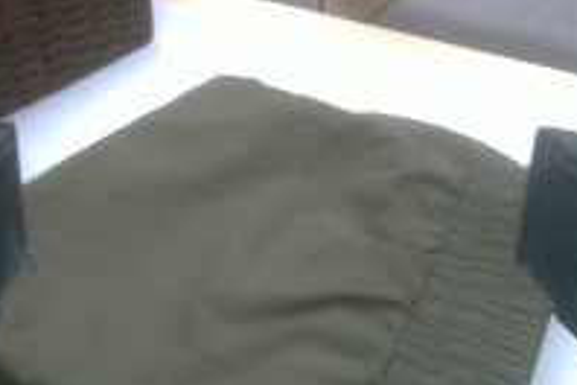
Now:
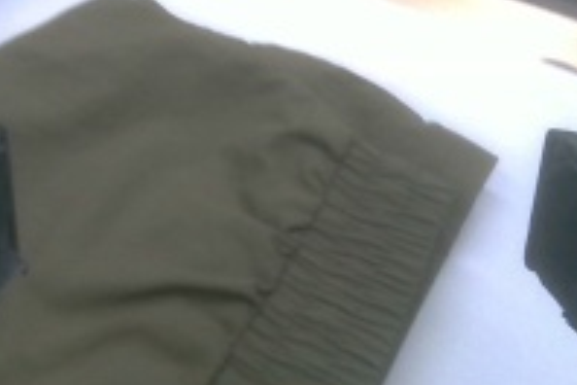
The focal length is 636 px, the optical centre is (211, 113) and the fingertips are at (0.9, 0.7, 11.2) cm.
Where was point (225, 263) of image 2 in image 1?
[375, 278]
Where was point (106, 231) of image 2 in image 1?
[263, 257]
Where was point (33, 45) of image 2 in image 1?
[166, 119]
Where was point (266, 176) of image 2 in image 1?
[394, 211]
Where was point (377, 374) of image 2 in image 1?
[528, 362]
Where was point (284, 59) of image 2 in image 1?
[387, 121]
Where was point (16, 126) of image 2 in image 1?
[161, 181]
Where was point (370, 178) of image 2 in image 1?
[489, 207]
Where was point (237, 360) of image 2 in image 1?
[402, 353]
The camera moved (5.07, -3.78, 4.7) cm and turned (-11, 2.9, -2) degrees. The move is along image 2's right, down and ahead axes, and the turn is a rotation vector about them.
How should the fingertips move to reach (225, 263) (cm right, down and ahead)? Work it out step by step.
Match in image 1: (375, 278)
Lens distortion: small
Corrected for the turn = (375, 278) rotated by (11, -2.9, 2) degrees = (333, 156)
Parallax in x = 333 - 225 = 108 px
Pixels from centre = 333 - 211 = 122 px
Depth = (focal length * move right - pixels from centre * move ahead) / parallax = (636 * 5.07 - 122 * 4.7) / 108 = (3224.52 - 573.4) / 108 = 2651.12 / 108 = 24.5 cm
Right of the camera = (x - centre x) * depth / focal length = (225 - 211) * 24.5 / 636 = 0.5 cm
Down from the camera = (y - centre y) * depth / focal length = (263 - 113) * 24.5 / 636 = 5.8 cm
From the fingertips = (right, down, depth) - fingertips = (0.5, 5.8, 24.5) - (0.9, 0.7, 11.2) = (-0.4, 5.1, 13.3) cm
Between the fingers? no
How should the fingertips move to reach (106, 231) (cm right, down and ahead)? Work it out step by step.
Match in image 1: (263, 257)
Lens distortion: small
Corrected for the turn = (263, 257) rotated by (11, -2.9, 2) degrees = (227, 133)
Parallax in x = 227 - 106 = 121 px
Pixels from centre = 227 - 211 = 16 px
Depth = (focal length * move right - pixels from centre * move ahead) / parallax = (636 * 5.07 - 16 * 4.7) / 121 = (3224.52 - 75.2) / 121 = 3149.32 / 121 = 26.0 cm
Right of the camera = (x - centre x) * depth / focal length = (106 - 211) * 26.0 / 636 = -4.3 cm
Down from the camera = (y - centre y) * depth / focal length = (231 - 113) * 26.0 / 636 = 4.8 cm
From the fingertips = (right, down, depth) - fingertips = (-4.3, 4.8, 26.0) - (0.9, 0.7, 11.2) = (-5.2, 4.1, 14.8) cm
Between the fingers? no
